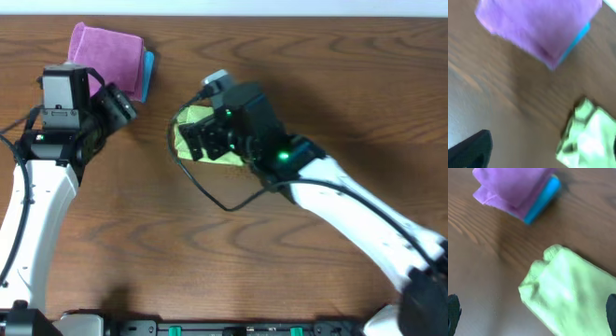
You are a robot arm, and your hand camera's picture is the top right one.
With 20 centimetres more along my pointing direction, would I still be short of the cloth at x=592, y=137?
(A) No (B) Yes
A
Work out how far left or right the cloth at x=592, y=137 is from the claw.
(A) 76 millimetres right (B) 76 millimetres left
A
